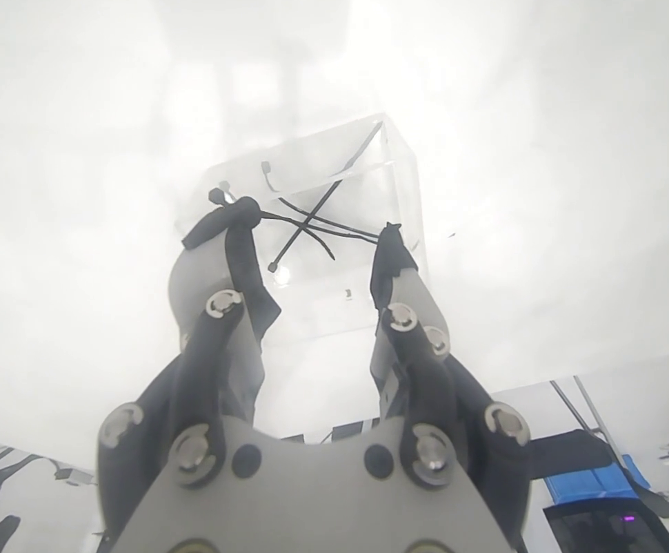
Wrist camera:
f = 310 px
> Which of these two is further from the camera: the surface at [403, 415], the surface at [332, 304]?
The surface at [332, 304]
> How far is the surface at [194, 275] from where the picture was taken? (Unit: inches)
~3.7 inches
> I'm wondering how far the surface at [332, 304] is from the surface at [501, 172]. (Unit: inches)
~5.2 inches
